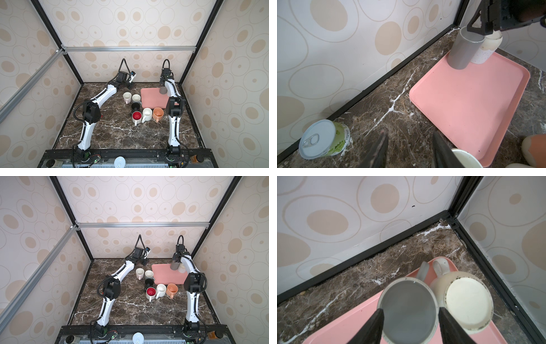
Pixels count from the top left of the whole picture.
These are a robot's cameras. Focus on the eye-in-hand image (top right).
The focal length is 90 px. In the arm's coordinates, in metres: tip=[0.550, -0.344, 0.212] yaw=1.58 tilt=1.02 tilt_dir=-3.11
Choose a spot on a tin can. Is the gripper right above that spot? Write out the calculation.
Tin can: at (322, 138)
Spot straight below the gripper: (412, 143)
Offset right in the picture: about -0.207 m
Offset up in the picture: about 0.010 m
Picture right, in the arm's axes = (cos(yaw), sin(yaw)) = (cos(1.58), sin(1.58)) = (-0.009, 1.000)
Picture up, in the arm's axes = (-sin(yaw), cos(yaw)) = (-1.000, -0.009)
Move = offset right * picture right + offset up * picture up = -0.207 * (-0.009, 1.000) + 0.010 * (-1.000, -0.009) = (-0.008, -0.207) m
Goal = tip + move = (0.550, -0.344) + (-0.008, -0.207) = (0.542, -0.551) m
Distance to move = sqrt((-0.008)^2 + (-0.207)^2) = 0.207 m
Lined up (within 0.02 m)? 0.207 >= 0.02, so no
